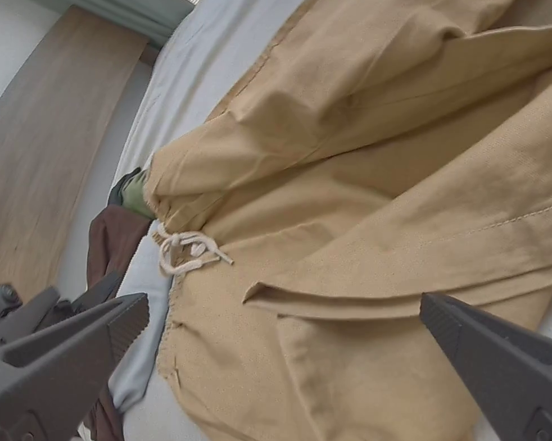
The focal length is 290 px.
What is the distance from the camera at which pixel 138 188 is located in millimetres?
429

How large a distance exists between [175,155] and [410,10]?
234mm

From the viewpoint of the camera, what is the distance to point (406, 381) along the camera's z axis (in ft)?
0.41

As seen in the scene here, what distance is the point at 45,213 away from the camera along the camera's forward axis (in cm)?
74.3

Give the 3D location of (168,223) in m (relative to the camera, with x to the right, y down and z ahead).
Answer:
(-0.115, 0.006, 0.306)

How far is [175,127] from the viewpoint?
0.50 m

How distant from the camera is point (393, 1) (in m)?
0.09

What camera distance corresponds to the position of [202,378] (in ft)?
0.76

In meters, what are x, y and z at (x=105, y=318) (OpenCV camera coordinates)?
(-0.047, 0.029, 0.076)

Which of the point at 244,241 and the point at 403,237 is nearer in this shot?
the point at 403,237

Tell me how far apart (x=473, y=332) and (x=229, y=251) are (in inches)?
8.09

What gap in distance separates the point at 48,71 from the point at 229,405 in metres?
1.18

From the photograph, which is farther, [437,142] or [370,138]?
[370,138]

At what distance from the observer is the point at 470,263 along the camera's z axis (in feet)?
0.34

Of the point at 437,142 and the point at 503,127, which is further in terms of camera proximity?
the point at 437,142

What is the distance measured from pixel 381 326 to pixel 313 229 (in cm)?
7.0

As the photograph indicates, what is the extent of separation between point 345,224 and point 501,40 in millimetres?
117

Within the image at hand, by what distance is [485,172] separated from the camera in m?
0.10

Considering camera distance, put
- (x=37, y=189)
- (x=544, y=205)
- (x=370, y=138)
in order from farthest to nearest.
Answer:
(x=37, y=189), (x=370, y=138), (x=544, y=205)

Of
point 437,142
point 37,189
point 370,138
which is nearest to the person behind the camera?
point 437,142

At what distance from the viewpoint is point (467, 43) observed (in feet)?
0.28

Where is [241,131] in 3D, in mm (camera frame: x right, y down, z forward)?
(-25, -64, 204)
